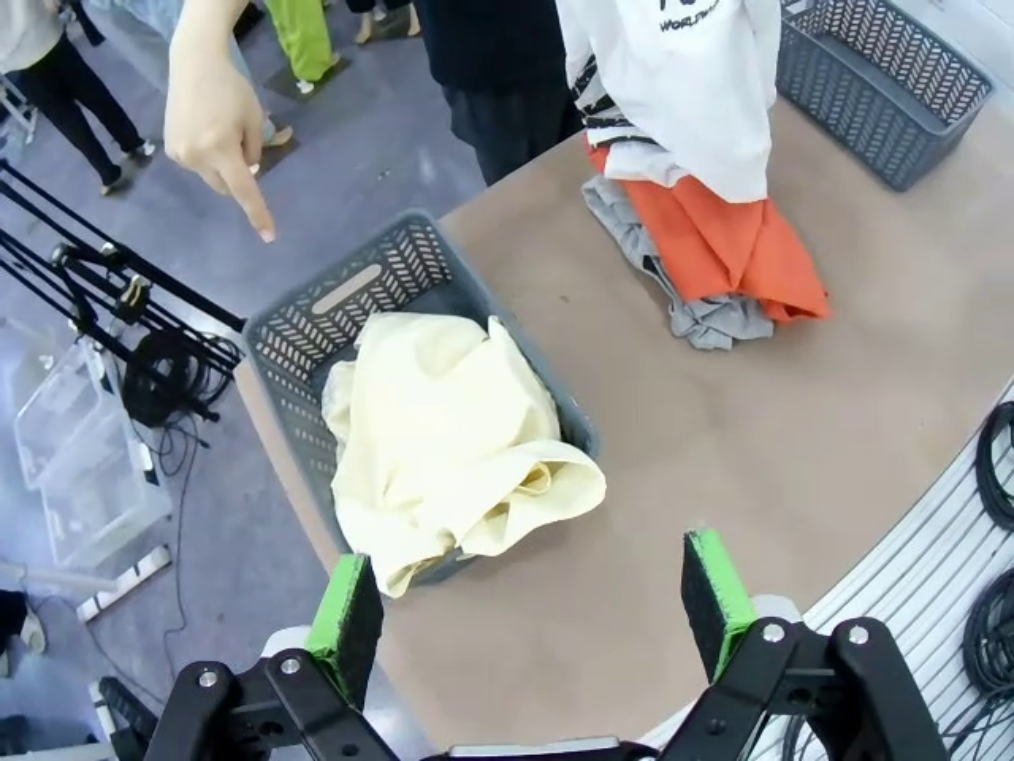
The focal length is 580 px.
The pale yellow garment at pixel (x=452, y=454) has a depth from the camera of 18.4 inches.
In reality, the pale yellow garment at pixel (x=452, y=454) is 8.2 inches wide.
